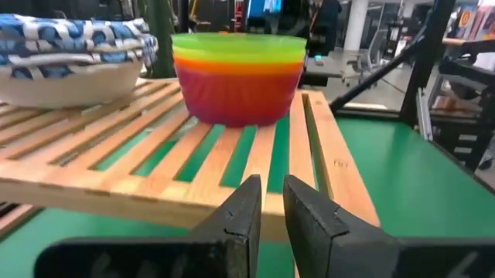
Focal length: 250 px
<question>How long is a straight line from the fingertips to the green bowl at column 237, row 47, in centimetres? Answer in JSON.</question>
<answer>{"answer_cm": 11.6}</answer>
